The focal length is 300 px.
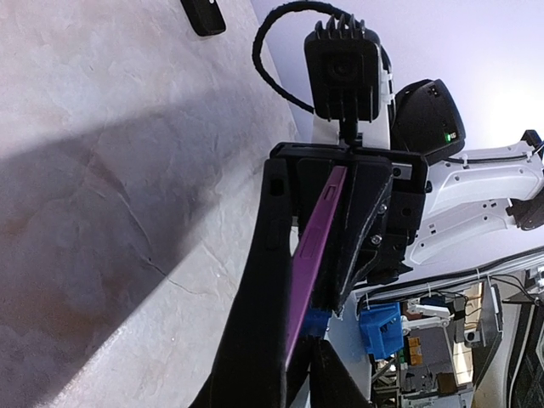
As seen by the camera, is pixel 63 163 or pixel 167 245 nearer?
pixel 63 163

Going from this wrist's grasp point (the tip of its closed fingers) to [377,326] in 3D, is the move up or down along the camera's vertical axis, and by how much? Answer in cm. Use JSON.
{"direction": "down", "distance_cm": 27.3}

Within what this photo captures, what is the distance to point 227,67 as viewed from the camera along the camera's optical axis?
1.094ft

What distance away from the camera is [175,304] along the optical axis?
171 millimetres

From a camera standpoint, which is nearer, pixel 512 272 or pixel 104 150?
pixel 104 150

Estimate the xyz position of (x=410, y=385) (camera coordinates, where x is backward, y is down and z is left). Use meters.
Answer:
(-3.044, 2.282, -1.730)

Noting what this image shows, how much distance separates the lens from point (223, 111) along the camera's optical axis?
30.0 centimetres

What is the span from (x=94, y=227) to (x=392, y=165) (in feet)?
0.522

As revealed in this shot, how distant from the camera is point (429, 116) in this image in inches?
8.76

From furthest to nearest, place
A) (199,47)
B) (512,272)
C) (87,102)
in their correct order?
(512,272), (199,47), (87,102)

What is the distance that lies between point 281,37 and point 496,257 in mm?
790

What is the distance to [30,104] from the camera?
0.102m

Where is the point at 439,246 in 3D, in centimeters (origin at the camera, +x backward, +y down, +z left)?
(-44.8, 6.9, -27.8)

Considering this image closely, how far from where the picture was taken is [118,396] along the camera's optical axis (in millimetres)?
111

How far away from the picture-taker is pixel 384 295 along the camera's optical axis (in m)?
0.768

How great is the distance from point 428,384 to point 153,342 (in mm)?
4038

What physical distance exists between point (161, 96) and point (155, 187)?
74 mm

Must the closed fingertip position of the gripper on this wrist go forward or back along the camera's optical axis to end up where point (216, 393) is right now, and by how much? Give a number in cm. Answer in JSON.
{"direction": "back", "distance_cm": 4.4}

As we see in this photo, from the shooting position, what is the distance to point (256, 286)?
79 millimetres

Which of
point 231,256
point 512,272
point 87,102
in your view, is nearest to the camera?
point 87,102

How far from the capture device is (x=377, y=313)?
2.468ft

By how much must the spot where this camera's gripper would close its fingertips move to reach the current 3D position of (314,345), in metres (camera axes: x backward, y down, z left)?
(0.014, -0.010, -0.011)

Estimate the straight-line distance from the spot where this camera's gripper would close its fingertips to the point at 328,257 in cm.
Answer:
4.6

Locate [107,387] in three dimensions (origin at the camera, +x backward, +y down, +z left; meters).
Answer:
(-0.108, 0.086, 0.078)

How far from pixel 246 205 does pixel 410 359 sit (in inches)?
162.25

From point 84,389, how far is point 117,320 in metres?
0.040

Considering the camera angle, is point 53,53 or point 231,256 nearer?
point 53,53
